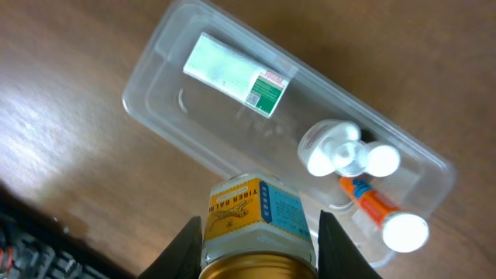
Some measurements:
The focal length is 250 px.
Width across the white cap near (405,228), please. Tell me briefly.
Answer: The real-world width of the white cap near (405,228) is close to 36 mm.
